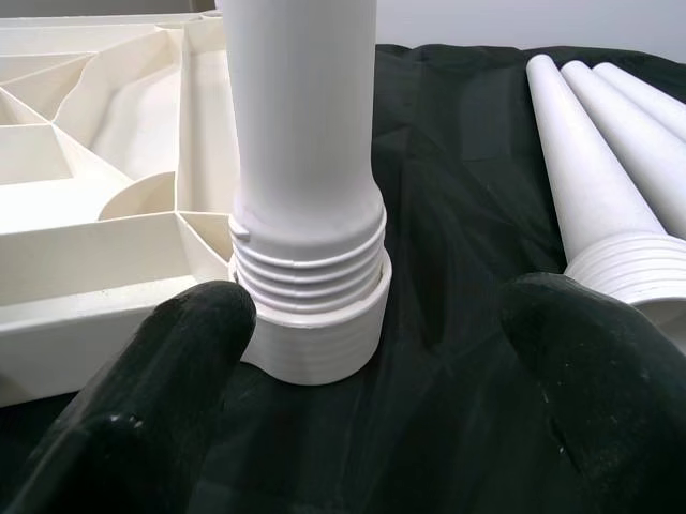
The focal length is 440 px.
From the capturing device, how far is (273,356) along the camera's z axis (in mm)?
138

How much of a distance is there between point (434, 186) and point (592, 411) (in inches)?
7.64

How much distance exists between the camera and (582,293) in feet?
0.26

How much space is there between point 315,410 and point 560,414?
8.4 centimetres

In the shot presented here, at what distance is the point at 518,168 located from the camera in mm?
278

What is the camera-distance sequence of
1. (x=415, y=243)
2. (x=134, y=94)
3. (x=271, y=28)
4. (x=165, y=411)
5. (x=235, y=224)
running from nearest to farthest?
(x=165, y=411) → (x=271, y=28) → (x=235, y=224) → (x=415, y=243) → (x=134, y=94)

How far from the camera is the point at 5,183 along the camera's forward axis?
21.3 cm

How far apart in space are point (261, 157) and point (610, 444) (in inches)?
3.58

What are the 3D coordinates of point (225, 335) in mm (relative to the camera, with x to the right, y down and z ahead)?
(-22, 16, 81)

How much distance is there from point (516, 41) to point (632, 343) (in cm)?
45.7

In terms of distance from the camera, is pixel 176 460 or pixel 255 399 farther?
pixel 255 399

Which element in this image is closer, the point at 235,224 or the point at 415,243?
the point at 235,224

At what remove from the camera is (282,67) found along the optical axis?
0.298ft

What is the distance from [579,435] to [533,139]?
0.28 meters

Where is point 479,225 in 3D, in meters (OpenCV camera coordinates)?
(0.071, -0.014, 0.225)

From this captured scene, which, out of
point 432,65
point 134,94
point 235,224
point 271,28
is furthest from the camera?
point 432,65

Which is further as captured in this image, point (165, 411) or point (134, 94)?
point (134, 94)

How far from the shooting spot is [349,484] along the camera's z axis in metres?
0.12

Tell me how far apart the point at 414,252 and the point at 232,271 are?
9.5 centimetres

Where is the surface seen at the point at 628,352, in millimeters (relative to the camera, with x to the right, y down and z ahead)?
(43, 15, 64)

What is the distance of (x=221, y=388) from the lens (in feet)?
0.26

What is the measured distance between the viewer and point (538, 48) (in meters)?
0.44

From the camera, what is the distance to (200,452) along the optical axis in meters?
0.07
